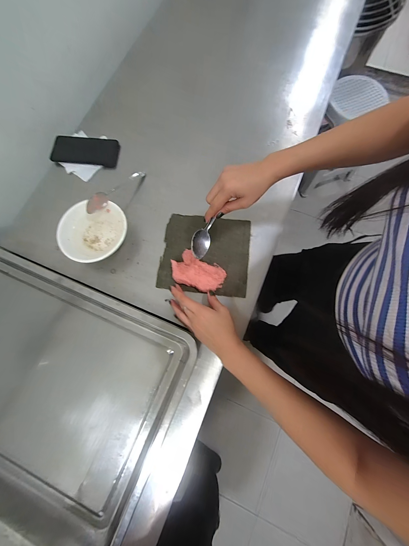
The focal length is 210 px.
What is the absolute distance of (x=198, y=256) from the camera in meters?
0.39

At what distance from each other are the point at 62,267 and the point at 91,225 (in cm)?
11.4

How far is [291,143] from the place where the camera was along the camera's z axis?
1.823ft

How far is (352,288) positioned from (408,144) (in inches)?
8.79

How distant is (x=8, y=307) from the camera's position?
658 mm

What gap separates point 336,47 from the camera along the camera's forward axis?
24.94 inches

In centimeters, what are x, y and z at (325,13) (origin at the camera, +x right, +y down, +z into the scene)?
(39.5, -84.7, 69.9)

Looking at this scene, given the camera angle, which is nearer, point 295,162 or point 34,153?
point 295,162

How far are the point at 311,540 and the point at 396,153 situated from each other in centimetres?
155.1

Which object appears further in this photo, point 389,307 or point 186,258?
point 186,258

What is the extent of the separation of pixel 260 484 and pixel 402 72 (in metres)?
2.78

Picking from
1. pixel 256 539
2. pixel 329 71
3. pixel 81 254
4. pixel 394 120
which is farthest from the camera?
pixel 256 539

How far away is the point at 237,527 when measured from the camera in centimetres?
98.1

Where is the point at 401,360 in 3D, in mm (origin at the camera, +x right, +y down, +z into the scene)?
(135, 60, 147)

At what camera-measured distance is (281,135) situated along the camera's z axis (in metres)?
0.56

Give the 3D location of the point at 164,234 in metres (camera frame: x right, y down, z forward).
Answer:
(-0.093, -0.089, 0.501)

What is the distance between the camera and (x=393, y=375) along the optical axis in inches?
5.97

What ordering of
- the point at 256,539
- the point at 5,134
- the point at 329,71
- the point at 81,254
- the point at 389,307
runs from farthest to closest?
the point at 256,539 > the point at 329,71 > the point at 5,134 > the point at 81,254 > the point at 389,307

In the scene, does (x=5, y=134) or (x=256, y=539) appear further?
(x=256, y=539)

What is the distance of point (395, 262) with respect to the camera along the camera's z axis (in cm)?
17.0

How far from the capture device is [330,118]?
1.01m

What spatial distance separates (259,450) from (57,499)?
110.2 cm

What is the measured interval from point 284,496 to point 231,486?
0.29 m
